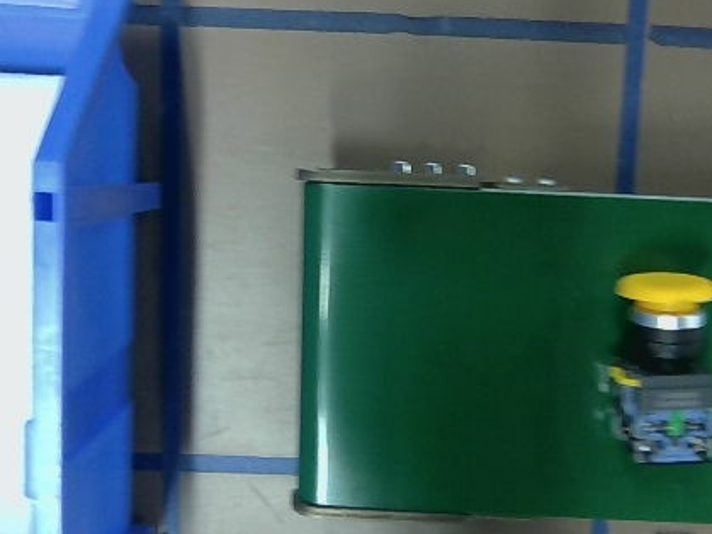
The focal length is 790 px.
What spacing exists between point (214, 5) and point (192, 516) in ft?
0.912

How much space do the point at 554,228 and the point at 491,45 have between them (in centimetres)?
11.3

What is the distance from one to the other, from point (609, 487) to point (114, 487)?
0.807ft

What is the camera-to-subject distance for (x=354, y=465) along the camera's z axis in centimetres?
36.5

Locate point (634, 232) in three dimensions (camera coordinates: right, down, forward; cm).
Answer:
(12.5, -1.6, 35.2)

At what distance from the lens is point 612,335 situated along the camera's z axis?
1.180 ft

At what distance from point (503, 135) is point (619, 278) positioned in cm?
10.2

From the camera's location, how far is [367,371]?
36.1 cm

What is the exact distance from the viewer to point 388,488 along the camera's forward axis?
14.42 inches

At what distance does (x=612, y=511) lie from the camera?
368 mm

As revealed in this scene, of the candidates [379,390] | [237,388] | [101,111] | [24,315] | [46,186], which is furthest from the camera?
[237,388]

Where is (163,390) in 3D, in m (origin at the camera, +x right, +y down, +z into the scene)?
(-0.106, 0.068, 0.434)

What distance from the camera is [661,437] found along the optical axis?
1.125 ft

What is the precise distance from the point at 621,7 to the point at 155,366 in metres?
0.310

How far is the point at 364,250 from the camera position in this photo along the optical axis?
1.157ft

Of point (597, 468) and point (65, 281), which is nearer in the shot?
point (65, 281)

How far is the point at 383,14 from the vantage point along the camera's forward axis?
1.329ft

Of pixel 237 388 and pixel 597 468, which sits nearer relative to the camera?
pixel 597 468

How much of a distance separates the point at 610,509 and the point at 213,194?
252mm

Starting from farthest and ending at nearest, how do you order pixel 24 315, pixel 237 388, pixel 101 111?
pixel 237 388 → pixel 24 315 → pixel 101 111

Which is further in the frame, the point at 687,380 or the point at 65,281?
the point at 687,380

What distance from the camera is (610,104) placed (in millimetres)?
410

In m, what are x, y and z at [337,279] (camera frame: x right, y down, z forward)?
(-0.008, 0.006, 0.355)
